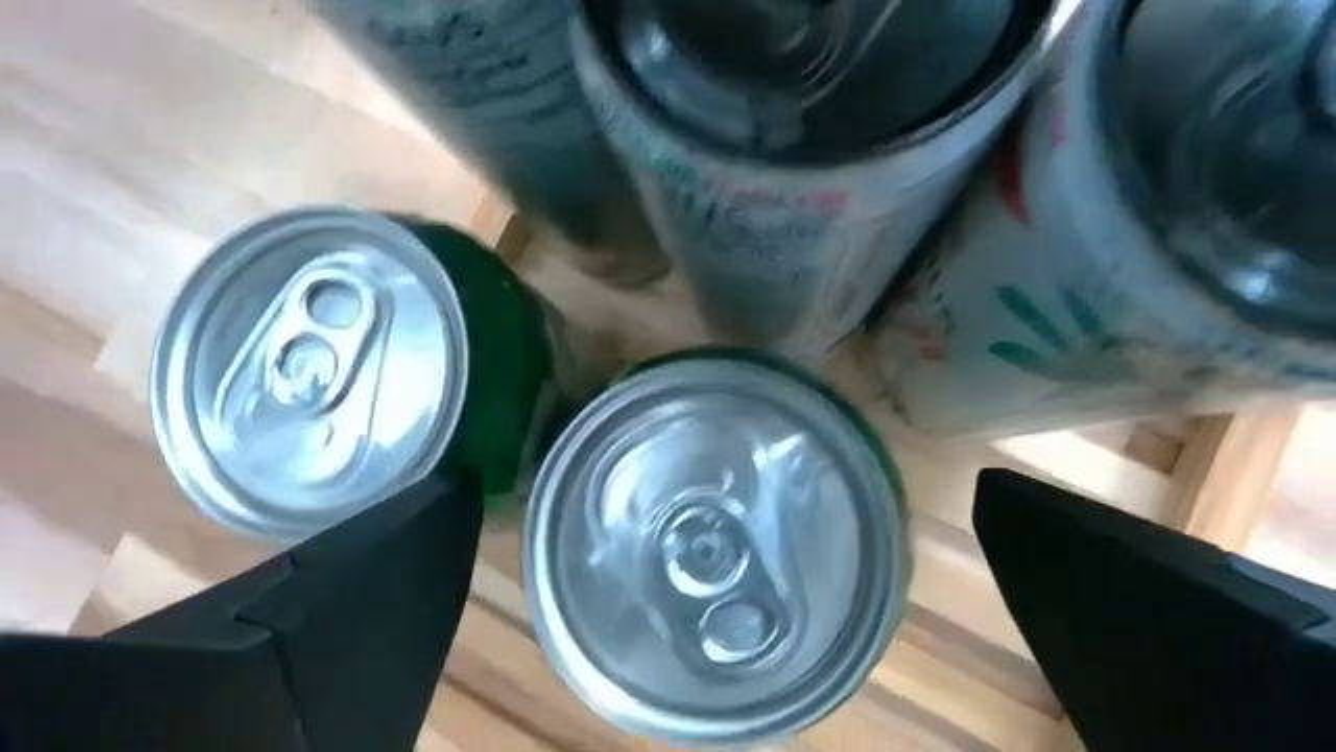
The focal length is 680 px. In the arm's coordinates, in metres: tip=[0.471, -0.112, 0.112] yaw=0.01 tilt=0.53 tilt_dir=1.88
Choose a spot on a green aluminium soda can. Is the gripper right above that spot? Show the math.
Green aluminium soda can: at (368, 368)
Where the gripper would land: (746, 489)
Offset right in the picture ≈ -0.057 m
Offset up in the picture ≈ 0.019 m
Picture right, in the arm's axes = (cos(yaw), sin(yaw)) = (cos(0.01), sin(0.01)) = (1.000, 0.010)
Picture up, in the arm's axes = (-sin(yaw), cos(yaw)) = (-0.010, 1.000)
Move = offset right × picture right + offset up × picture up = -0.057 × (1.000, 0.010) + 0.019 × (-0.010, 1.000) = (-0.057, 0.018) m
Target = tip + move = (0.471, -0.112) + (-0.057, 0.018) = (0.414, -0.094) m
Distance to move = √((-0.057)² + 0.018²) = 0.060 m
Lined up (within 0.02 m)? 0.060 ≥ 0.02, so no
